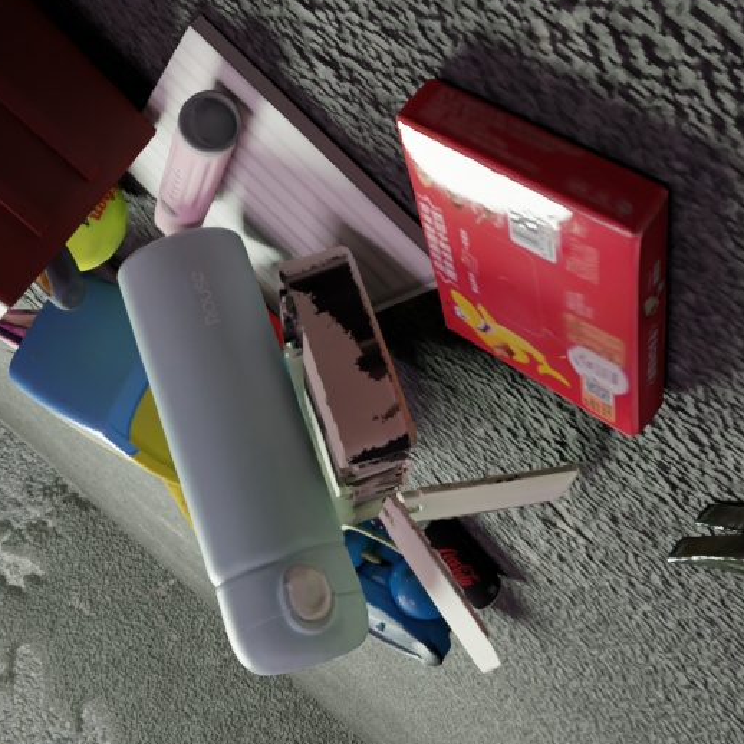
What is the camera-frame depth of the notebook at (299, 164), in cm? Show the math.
Edge pixels: (176, 45), (432, 290)
True size parallel to the image plane ≈ 16.5 cm
Size in the image = √((432 - 176)² + (290 - 45)²) = 354 px
Focal length ≈ 1320 px
Depth = focal length · true size / size in the image = 1320 · 16.5 / 354 = 61.5 cm
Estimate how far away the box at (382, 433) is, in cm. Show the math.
Edge pixels: (288, 262), (489, 671)
True size parallel to the image plane ≈ 20.1 cm
Size in the image = √((489 - 288)² + (671 - 262)²) = 456 px
Depth = focal length · true size / size in the image = 1320 · 20.1 / 456 = 58.2 cm
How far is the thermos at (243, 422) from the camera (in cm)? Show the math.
Edge pixels: (175, 233), (311, 666)
True size parallel to the image plane ≈ 21.3 cm
Size in the image = √((311 - 175)² + (666 - 233)²) = 454 px
Depth = focal length · true size / size in the image = 1320 · 21.3 / 454 = 61.9 cm
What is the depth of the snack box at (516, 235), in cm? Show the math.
Edge pixels: (429, 80), (638, 432)
True size parallel to the image plane ≈ 14.0 cm
Size in the image = √((638 - 429)² + (432 - 80)²) = 409 px
Depth = focal length · true size / size in the image = 1320 · 14.0 / 409 = 45.2 cm
